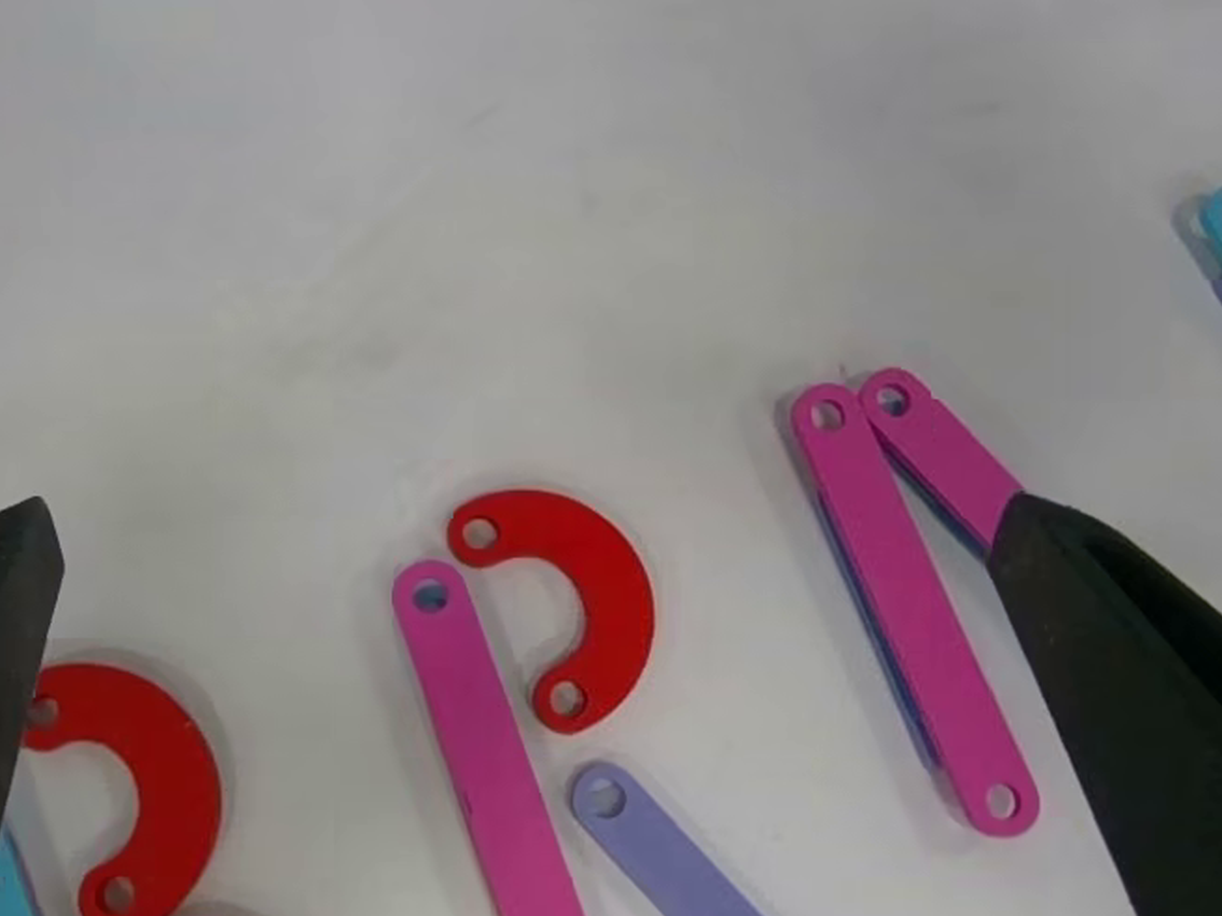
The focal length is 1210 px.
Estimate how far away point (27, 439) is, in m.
0.334
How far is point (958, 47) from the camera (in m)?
0.377
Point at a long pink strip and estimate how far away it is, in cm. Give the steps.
Pixel: (864, 502)
Edge pixels: (811, 389), (1013, 834)
Apparent span = √((1013 - 811)² + (834 - 389)²) = 489 px
Actual span ≈ 13.0 cm
Distance from the camera = focal length · actual span / apparent span = 1210 · 13.0 / 489 = 32.2 cm
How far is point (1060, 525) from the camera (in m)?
0.114
